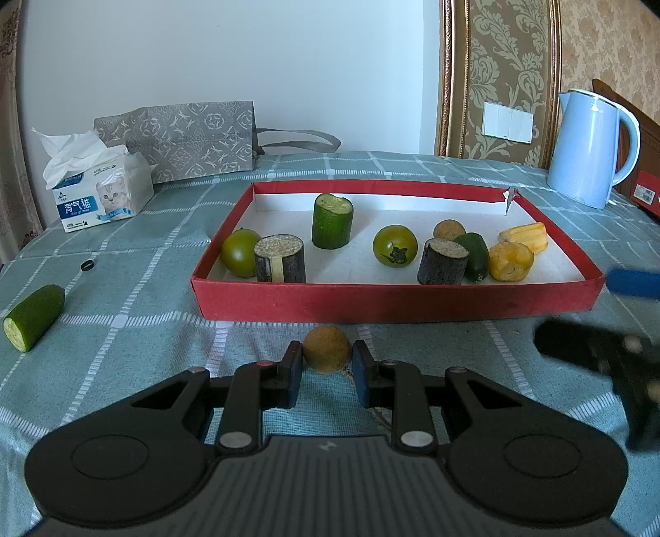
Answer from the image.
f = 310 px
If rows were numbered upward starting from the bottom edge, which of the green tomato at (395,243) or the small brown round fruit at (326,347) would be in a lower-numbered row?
the small brown round fruit

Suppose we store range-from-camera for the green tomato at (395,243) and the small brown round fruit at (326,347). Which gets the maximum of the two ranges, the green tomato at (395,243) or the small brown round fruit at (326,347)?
the green tomato

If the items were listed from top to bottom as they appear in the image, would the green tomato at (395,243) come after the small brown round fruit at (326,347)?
no

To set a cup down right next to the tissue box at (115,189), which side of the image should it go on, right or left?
left

